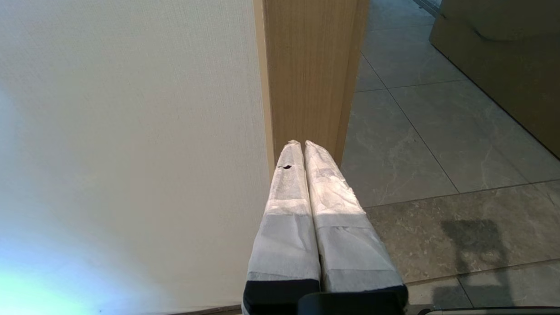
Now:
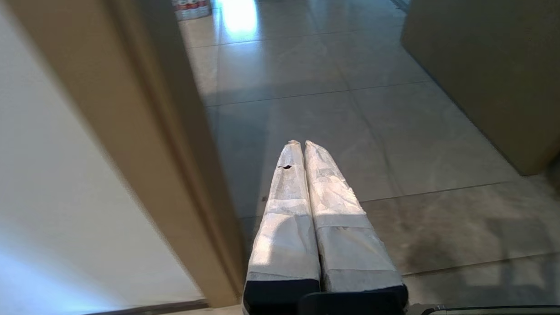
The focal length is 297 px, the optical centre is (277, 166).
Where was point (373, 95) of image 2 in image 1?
[410, 93]
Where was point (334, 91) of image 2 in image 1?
[371, 90]
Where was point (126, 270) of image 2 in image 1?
[224, 269]
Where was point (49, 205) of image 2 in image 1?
[182, 202]
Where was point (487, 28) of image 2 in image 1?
[536, 26]
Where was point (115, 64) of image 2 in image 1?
[326, 51]
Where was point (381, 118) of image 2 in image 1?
[422, 116]
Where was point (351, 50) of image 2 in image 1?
[381, 49]
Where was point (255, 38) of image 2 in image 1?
hidden
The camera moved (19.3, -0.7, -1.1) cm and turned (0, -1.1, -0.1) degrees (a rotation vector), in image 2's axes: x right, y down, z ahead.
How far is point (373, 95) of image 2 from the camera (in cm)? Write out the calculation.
Same point in image 1: (410, 93)
Lens distortion: small
With the camera's turn undone = (410, 93) rotated by (0, 1.1, 0.1) degrees = (417, 93)
Shift in x = 417 - 373 = 44 px
Pixels from centre = 417 - 277 = 140 px
Depth = (focal length × move right - pixels from centre × move ahead) / shift = (297 × 19.3 - 140 × (-1.1)) / 44 = (5732.1 - (-154)) / 44 = 5886.1 / 44 = 133.8 cm
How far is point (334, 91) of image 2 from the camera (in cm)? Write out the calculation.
Same point in image 1: (371, 90)
Lens distortion: small
With the camera's turn undone = (371, 90) rotated by (0, 1.1, 0.1) degrees = (377, 90)
Shift in x = 377 - 334 = 43 px
Pixels from centre = 377 - 277 = 100 px
Depth = (focal length × move right - pixels from centre × move ahead) / shift = (297 × 19.3 - 100 × (-1.1)) / 43 = (5732.1 - (-110)) / 43 = 5842.1 / 43 = 135.9 cm
